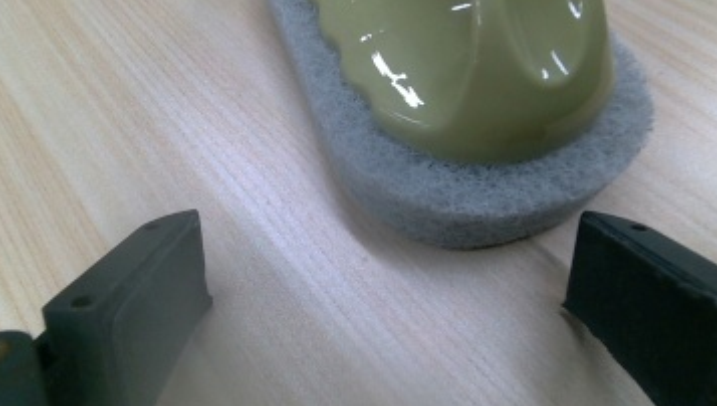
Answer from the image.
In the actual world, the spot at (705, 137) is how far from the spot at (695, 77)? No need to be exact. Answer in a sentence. Taking depth into account, the spot at (705, 137) and the spot at (695, 77) are 24 mm apart.
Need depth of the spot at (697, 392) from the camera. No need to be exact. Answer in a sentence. The camera's distance to the spot at (697, 392) comes out to 63 mm.
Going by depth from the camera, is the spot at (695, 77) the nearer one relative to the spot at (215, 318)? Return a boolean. false
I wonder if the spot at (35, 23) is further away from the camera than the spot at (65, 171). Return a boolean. true
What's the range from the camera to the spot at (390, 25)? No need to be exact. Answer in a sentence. The spot at (390, 25) lies at roughly 99 mm from the camera.
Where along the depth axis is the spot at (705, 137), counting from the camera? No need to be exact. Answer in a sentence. The range from the camera to the spot at (705, 137) is 128 mm.
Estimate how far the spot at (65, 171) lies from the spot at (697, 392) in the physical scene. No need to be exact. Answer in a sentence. The vector from the spot at (697, 392) to the spot at (65, 171) has a length of 146 mm.
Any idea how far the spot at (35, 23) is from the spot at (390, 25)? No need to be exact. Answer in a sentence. The straight-line distance between the spot at (35, 23) and the spot at (390, 25) is 129 mm.
